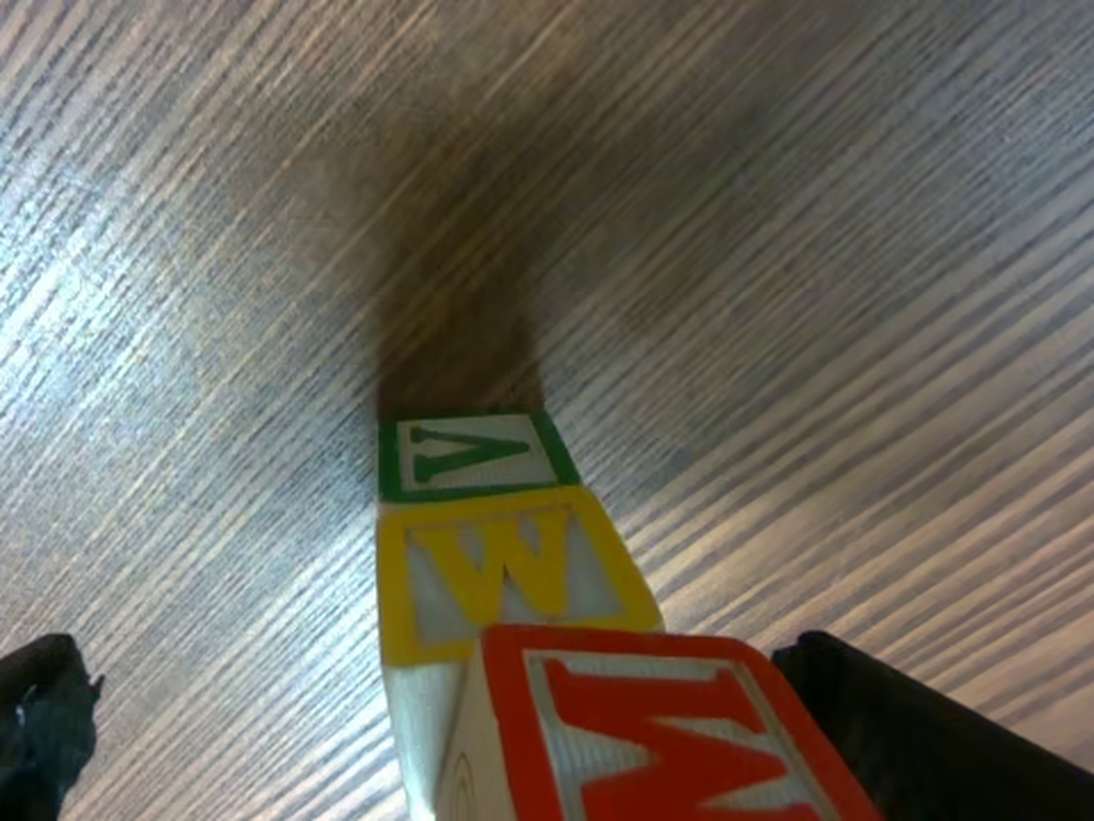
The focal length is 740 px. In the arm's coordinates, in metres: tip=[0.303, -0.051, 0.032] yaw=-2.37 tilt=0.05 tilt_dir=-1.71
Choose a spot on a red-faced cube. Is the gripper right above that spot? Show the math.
Red-faced cube: at (623, 726)
Going straight down, the gripper lands at: (431, 673)
Offset right in the image: about 0.017 m
Offset up in the image: about 0.020 m (measured in the arm's xy plane; from this camera angle, the point appears below the landing spot)
Image right, in the arm's axes = (cos(yaw), sin(yaw)) = (cos(-2.37), sin(-2.37)) = (-0.717, -0.697)
Image up, in the arm's axes = (-sin(yaw), cos(yaw)) = (0.697, -0.717)
Move = offset right * image right + offset up * image up = 0.017 * (-0.717, -0.697) + 0.020 * (0.697, -0.717) = (0.002, -0.026) m
New position = tip + move = (0.303, -0.051) + (0.002, -0.026) = (0.305, -0.077) m
Distance to move = sqrt(0.002^2 + (-0.026)^2) = 0.026 m
Lined up (within 0.02 m)? 0.026 >= 0.02, so no
